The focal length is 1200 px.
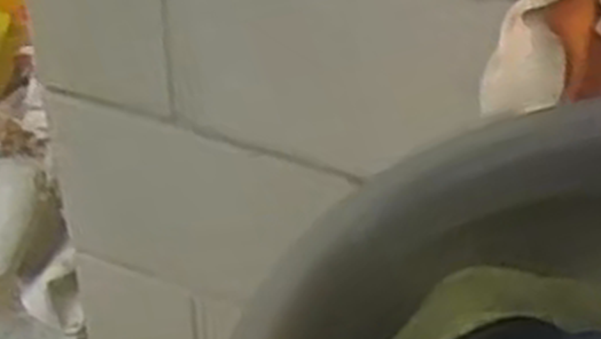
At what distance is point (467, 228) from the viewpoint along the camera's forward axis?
564mm

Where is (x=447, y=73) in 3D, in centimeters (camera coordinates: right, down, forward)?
(10.8, -7.0, 87.7)

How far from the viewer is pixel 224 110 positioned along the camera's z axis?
0.97 metres

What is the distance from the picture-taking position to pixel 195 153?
3.356 ft

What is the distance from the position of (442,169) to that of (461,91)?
13.05 inches

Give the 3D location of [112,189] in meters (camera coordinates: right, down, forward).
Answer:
(-0.174, 0.018, 1.113)

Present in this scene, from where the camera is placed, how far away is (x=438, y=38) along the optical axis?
0.85m

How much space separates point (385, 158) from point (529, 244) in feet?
1.26

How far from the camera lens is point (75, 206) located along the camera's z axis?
1.15 meters

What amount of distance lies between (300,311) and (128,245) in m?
0.67

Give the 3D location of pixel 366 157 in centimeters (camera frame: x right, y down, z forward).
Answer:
(5.2, -1.0, 95.3)

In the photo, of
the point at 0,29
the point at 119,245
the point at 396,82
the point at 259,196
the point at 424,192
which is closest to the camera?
the point at 424,192

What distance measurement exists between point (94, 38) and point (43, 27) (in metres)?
0.05

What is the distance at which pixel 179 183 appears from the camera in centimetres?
106.0

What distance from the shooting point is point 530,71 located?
2.235 feet

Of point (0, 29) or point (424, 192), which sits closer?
point (424, 192)

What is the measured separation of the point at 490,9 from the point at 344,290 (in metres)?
0.35

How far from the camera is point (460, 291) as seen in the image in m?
0.55

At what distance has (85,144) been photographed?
1.08 m

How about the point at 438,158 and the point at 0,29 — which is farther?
the point at 0,29

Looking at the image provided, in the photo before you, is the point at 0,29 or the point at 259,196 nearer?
the point at 259,196

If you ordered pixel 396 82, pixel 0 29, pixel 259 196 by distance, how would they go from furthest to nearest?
pixel 0 29
pixel 259 196
pixel 396 82

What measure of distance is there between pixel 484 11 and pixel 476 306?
1.091 ft
